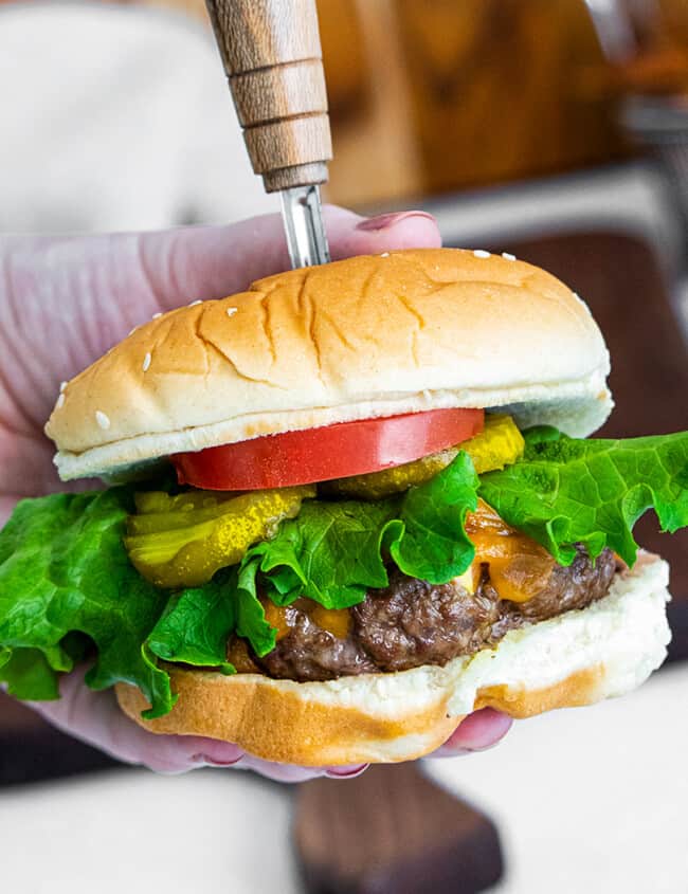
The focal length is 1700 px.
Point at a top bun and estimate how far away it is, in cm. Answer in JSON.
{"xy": [338, 359], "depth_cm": 30.7}
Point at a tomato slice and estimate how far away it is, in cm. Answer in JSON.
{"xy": [326, 452], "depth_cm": 31.3}
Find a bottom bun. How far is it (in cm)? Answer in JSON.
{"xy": [426, 689], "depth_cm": 31.7}
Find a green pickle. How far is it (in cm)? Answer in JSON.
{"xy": [427, 468], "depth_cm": 31.8}
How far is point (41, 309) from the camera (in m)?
0.44
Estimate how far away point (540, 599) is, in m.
0.32
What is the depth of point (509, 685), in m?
0.32
